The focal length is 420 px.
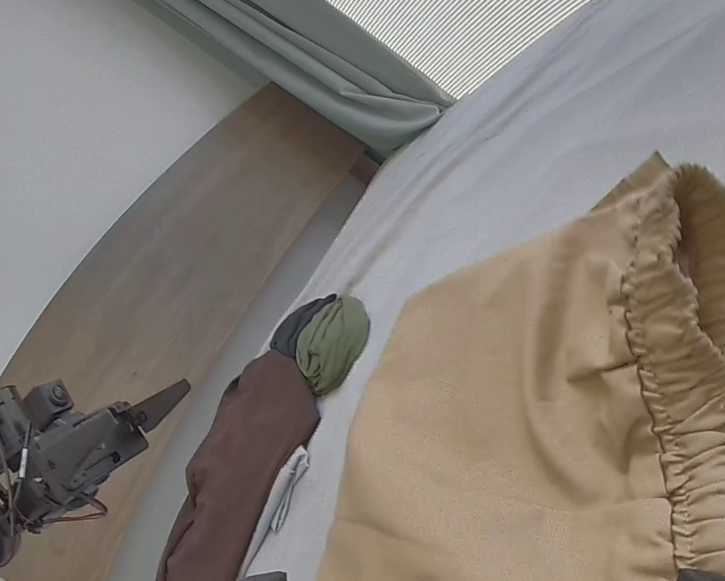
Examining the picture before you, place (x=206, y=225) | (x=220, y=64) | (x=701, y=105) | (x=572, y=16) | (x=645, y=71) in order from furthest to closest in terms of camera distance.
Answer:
(x=220, y=64) > (x=206, y=225) > (x=572, y=16) > (x=645, y=71) > (x=701, y=105)

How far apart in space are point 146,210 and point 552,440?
1.145 metres

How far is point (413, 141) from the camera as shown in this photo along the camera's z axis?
1227 millimetres

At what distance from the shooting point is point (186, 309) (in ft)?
3.309

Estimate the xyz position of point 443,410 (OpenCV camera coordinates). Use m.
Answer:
(0.038, 0.058, 0.197)

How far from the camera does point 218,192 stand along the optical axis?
116.4 cm

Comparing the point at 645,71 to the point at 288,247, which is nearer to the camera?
the point at 645,71

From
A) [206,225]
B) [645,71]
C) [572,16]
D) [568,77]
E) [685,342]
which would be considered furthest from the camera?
[206,225]

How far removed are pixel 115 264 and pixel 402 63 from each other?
3.000ft

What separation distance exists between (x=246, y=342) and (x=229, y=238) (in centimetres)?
27.6

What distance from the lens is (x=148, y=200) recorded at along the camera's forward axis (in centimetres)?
107.4

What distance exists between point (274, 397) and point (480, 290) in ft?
1.178

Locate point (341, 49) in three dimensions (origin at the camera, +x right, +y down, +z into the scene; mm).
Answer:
(-89, -700, 1193)

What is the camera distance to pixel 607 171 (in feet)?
0.838

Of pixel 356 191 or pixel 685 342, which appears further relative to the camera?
pixel 356 191

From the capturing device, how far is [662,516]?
78 millimetres

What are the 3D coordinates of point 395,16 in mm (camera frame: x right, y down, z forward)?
(55, -787, 1137)

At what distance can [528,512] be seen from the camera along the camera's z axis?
0.392 ft

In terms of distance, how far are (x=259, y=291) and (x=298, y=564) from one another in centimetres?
86.7

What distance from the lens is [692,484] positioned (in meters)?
0.078

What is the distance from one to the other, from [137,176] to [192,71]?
426mm

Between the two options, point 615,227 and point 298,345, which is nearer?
point 615,227

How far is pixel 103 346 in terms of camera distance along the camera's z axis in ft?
2.945
